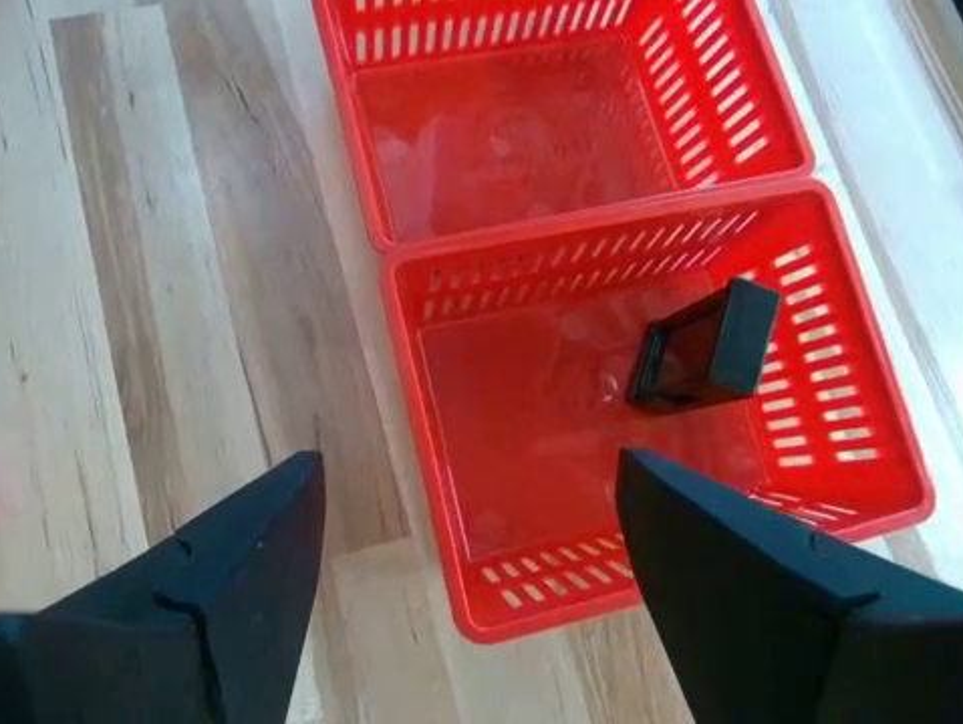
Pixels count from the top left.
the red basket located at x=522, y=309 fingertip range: 151 millimeters
